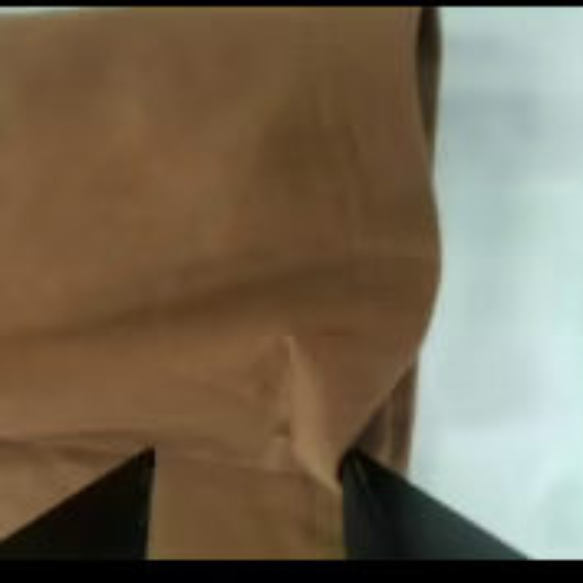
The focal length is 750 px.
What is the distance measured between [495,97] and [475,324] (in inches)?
2.17

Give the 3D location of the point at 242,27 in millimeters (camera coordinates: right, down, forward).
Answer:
(-12, -65, 190)

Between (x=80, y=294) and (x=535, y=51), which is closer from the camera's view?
(x=535, y=51)

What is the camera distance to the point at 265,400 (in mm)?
225

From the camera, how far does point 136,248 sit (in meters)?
0.222

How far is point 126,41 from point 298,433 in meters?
0.120

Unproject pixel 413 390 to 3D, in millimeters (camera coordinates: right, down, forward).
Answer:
(33, 27, 207)

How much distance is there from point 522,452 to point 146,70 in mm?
142

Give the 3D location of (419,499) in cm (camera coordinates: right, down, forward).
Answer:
(2.7, 4.4, 16.1)

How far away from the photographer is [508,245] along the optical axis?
0.594 ft

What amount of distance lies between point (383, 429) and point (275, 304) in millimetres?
47

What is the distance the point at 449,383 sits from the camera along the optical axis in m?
0.201

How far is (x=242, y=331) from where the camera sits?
21.8 cm

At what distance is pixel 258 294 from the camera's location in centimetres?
21.5

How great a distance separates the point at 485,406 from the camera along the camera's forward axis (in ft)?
0.656

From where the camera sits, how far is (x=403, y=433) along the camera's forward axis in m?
0.213

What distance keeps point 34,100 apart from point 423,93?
4.32 inches

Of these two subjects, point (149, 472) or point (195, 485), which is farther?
point (195, 485)

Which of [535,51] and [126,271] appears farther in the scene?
[126,271]

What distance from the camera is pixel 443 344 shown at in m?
0.198

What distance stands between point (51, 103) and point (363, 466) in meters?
0.132
